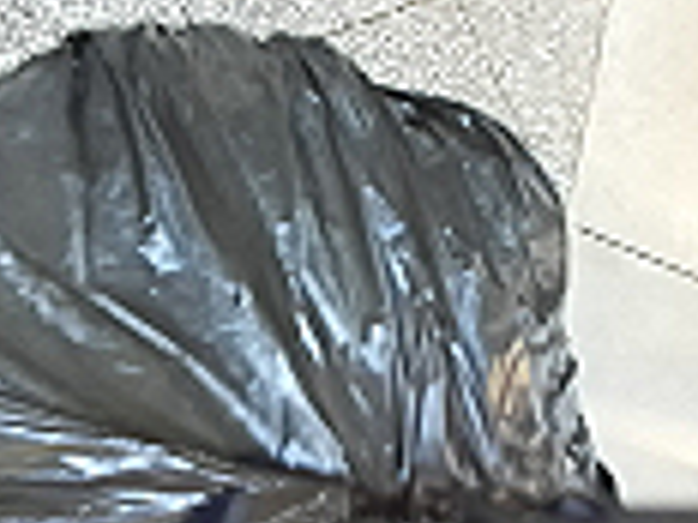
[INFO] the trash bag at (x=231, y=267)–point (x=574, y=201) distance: 116.7 centimetres
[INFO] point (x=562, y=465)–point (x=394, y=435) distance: 7.3 centimetres
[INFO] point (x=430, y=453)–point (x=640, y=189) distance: 133.4 centimetres
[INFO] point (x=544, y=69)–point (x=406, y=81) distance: 40.6 centimetres
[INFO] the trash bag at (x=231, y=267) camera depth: 14.4 centimetres
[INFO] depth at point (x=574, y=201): 119.0 centimetres
